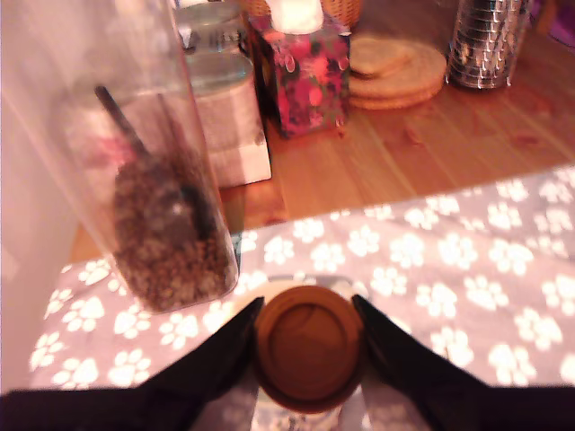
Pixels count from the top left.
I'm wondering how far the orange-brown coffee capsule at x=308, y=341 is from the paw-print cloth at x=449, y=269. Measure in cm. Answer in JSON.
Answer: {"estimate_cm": 28.7}
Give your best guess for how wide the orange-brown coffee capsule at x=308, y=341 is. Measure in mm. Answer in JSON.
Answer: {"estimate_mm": 27}
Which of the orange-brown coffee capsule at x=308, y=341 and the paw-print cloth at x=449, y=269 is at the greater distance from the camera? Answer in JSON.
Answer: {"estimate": "paw-print cloth"}
